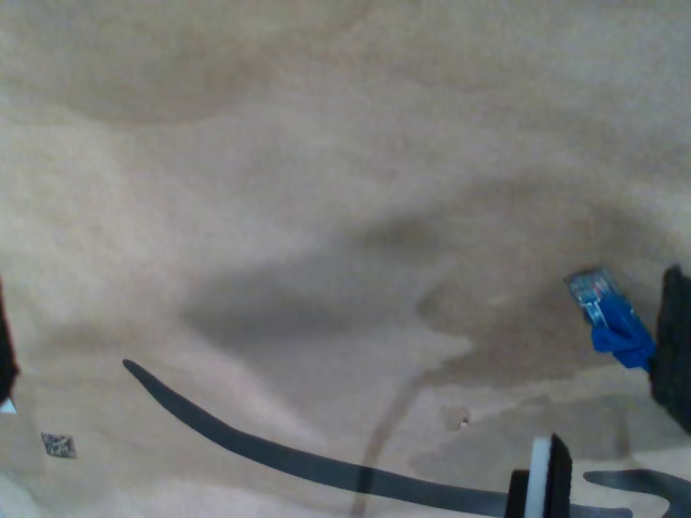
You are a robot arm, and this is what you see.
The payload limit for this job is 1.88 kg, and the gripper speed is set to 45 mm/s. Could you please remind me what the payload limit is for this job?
The payload limit for this job is 1.88 kg.
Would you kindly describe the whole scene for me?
A pale, beige surface with blotchy darker patches fills most of the view. A long dark curved stripe runs across the lower part, and a small blue item lies toward the right. Dark parts, probably of the gripper, show at the left and right edges, and a black and pale object stands near the bottom.
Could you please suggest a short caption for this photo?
Wrist-camera view of a blotchy beige surface
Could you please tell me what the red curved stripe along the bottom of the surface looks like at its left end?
The stripe is dark grey, with a tapered left end.
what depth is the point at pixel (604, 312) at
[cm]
22.9 centimetres
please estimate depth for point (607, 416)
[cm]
26.3 centimetres
